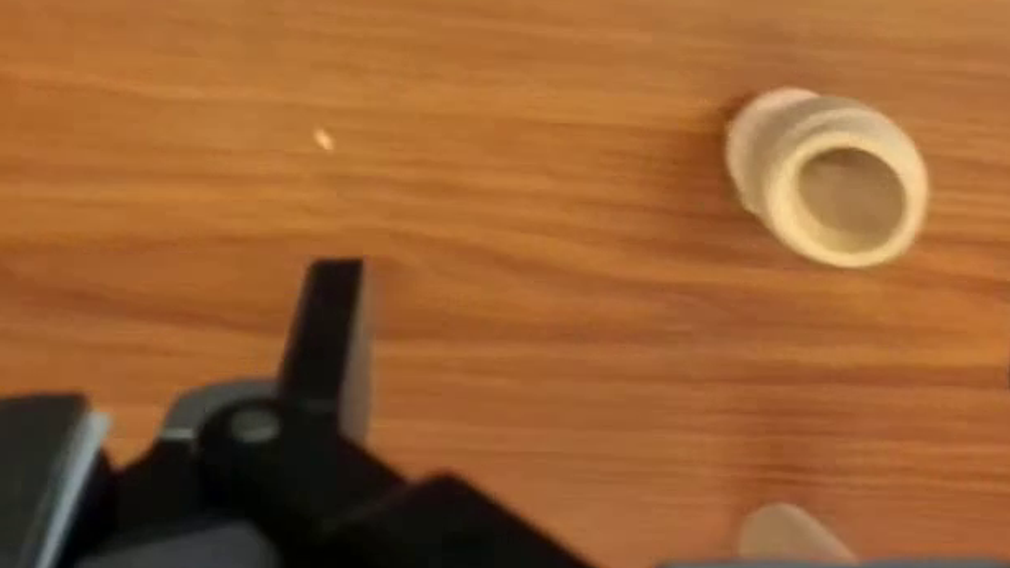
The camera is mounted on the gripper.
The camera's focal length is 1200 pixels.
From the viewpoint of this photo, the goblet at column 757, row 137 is 39.8 centimeters away.
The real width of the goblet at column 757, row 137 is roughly 5.1 centimeters.
